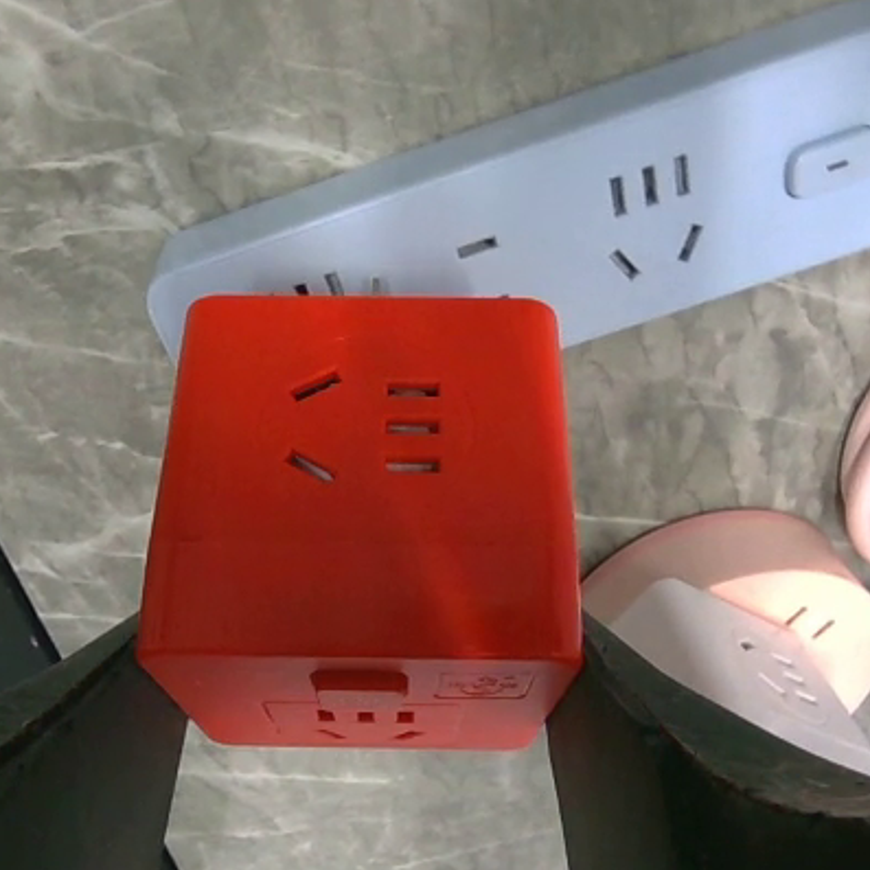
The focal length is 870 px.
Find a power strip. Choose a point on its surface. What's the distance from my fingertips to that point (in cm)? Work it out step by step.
Where the fingertips would meet: at (364, 614), depth: about 14.9 cm
Power strip: at (814, 139), depth: about 16.4 cm
Ahead = object depth - fingertip depth = 16.4 - 14.9 = 1.5 cm
Right of the fingertips: about 8.5 cm
Down from the fingertips: about -8.9 cm
Total distance = sqrt(ahead^2 + right^2 + down^2) = sqrt(1.5^2 + 8.5^2 + (-8.9)^2) = 12.4 cm
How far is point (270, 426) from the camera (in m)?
0.12
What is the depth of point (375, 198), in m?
0.16
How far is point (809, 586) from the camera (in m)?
0.24
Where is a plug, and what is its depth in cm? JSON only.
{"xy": [765, 564], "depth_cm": 23.5}
